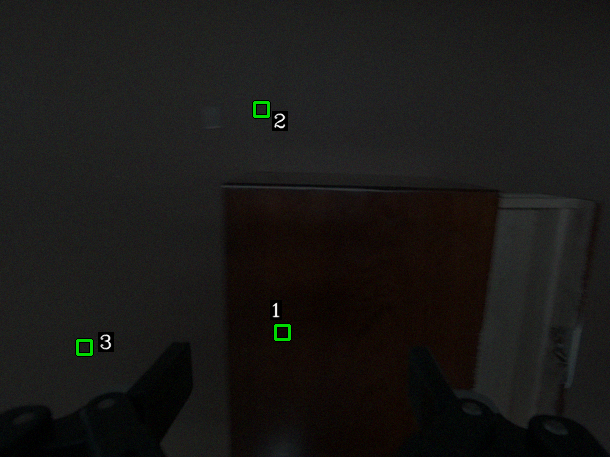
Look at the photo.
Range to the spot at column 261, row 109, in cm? It's roughly 52.3 cm from the lens.
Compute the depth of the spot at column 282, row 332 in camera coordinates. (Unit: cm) It's 36.3 cm away.
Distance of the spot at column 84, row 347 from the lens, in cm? Roughly 59.5 cm from the viewpoint.
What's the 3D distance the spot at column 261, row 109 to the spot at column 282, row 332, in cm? It comes to 32.0 cm.
